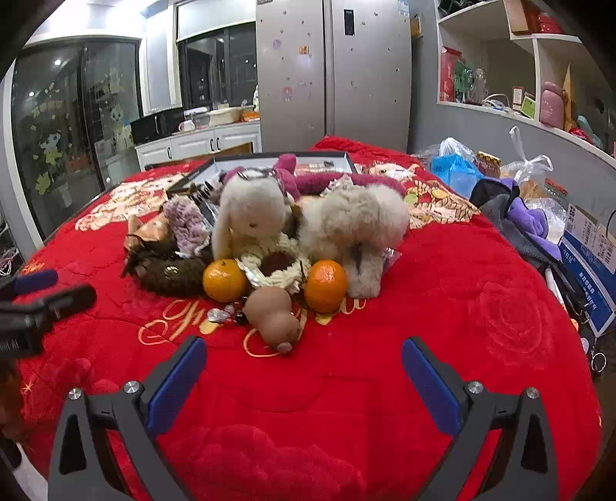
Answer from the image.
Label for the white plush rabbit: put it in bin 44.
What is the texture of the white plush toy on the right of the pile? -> It has a fluffy, woolly texture.
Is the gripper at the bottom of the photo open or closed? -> The gripper is open.
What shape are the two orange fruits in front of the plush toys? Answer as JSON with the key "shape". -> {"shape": "round"}
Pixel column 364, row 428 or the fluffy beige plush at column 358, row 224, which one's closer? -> Pixel column 364, row 428, it seems.
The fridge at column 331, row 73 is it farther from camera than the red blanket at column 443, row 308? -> Yes.
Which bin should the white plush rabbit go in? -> The white plush rabbit should go in bin 44.
